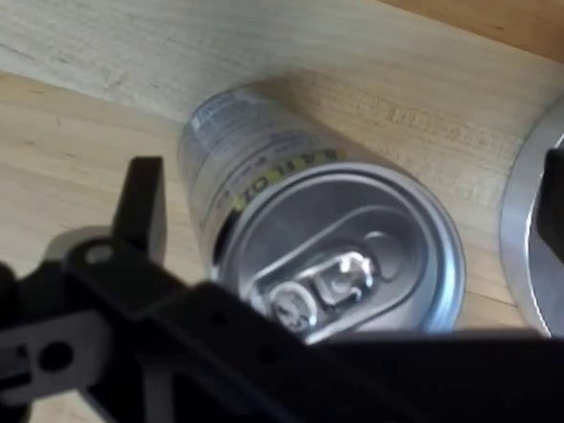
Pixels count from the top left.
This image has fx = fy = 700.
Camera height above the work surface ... 275 millimetres.
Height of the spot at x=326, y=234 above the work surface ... 125 millimetres.
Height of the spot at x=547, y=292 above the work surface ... 23 millimetres.
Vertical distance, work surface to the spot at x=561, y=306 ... 24 millimetres.
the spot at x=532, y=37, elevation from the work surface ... 0 millimetres.
